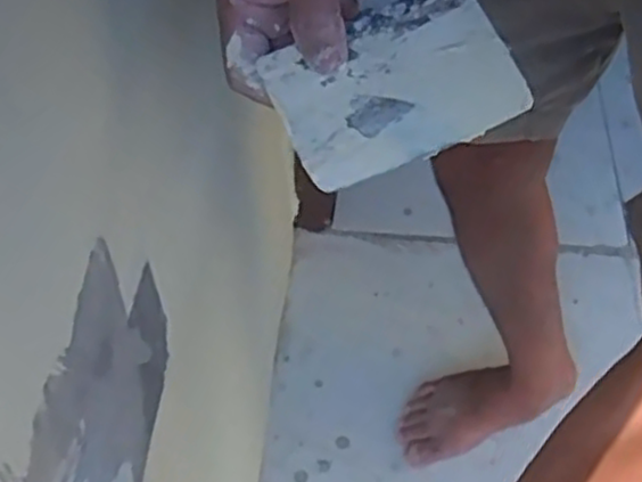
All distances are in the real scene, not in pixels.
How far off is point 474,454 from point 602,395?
2.085ft

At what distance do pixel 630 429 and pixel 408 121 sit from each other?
0.582 ft

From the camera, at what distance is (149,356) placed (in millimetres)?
507

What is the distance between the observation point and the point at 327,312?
1.132 metres

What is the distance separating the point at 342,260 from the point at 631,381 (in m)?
0.812

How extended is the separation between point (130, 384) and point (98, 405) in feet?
0.164

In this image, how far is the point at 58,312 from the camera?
36.0 centimetres

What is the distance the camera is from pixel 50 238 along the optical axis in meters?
0.348

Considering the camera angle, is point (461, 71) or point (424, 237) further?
point (424, 237)

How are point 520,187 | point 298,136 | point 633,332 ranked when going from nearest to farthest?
point 298,136 < point 520,187 < point 633,332

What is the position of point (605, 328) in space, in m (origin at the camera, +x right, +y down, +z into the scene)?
(0.407, 0.125, 1.135)

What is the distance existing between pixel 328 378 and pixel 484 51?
73.2 centimetres

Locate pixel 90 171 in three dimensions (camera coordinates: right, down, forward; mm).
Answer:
(-110, -34, 391)

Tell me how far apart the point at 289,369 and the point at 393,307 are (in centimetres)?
17.4

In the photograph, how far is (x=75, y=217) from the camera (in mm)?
378

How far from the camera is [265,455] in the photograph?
100.1 centimetres

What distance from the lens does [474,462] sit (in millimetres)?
987

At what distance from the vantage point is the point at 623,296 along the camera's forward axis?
1.144m

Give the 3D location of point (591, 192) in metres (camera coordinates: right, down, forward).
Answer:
(0.423, -0.076, 1.228)

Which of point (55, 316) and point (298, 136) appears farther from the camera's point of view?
point (298, 136)

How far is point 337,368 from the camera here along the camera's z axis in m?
1.081

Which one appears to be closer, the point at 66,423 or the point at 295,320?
the point at 66,423

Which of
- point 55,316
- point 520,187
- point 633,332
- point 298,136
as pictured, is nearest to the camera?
point 55,316
